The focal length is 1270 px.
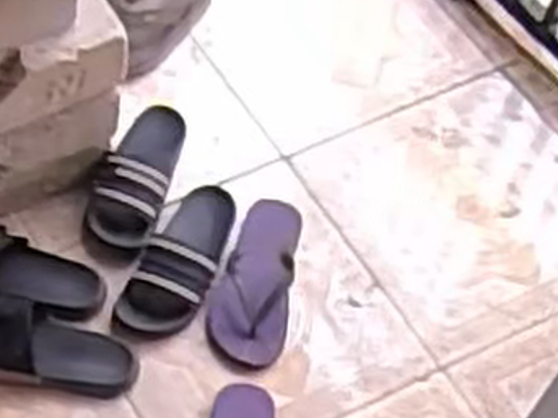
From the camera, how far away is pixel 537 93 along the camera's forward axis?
2023mm

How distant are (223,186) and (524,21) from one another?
0.559m

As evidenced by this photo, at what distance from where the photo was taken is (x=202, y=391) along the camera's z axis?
5.462 feet

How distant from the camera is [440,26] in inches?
82.35

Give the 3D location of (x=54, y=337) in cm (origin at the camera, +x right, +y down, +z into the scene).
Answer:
(-29.7, 17.0, 166.3)

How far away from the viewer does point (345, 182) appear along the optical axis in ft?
6.305

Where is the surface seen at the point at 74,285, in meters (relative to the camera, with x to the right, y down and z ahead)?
(-0.277, 0.103, 1.706)

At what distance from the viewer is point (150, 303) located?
5.570ft

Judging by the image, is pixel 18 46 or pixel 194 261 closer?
pixel 18 46

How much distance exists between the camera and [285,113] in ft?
6.406

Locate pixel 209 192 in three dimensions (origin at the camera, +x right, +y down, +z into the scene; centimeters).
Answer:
(-10.0, -2.3, 182.1)

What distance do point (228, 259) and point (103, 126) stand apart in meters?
0.257

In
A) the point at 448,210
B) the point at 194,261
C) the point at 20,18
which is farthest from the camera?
the point at 448,210

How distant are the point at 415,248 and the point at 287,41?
39.7 cm

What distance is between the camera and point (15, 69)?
156.8 cm

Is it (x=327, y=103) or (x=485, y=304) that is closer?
(x=485, y=304)

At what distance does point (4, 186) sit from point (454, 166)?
26.69 inches

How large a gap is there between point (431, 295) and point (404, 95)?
0.353 m

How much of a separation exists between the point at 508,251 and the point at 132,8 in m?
0.683

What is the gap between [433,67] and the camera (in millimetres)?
2035

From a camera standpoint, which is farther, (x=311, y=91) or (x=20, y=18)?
(x=311, y=91)

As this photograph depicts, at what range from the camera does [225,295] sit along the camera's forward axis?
1725 mm

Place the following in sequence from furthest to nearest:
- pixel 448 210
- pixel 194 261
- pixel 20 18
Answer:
pixel 448 210, pixel 194 261, pixel 20 18
